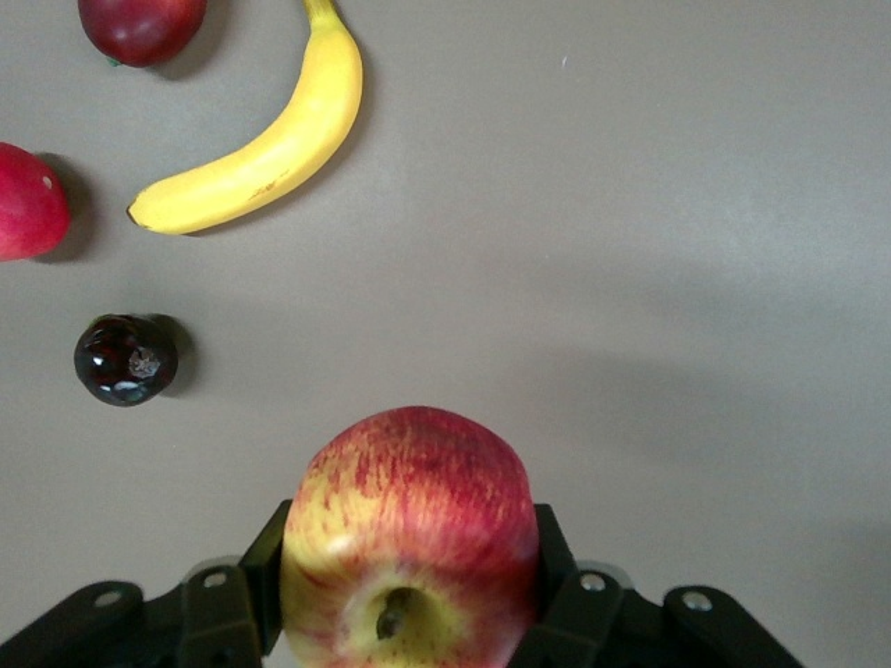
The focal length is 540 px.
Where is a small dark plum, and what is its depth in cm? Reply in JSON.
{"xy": [125, 356], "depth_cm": 34.5}
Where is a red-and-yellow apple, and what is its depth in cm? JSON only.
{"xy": [412, 550], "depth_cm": 11.7}
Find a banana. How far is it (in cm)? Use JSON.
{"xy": [265, 139], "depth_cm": 32.7}
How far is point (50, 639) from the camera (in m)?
0.093
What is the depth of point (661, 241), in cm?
36.3
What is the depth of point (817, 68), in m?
0.337
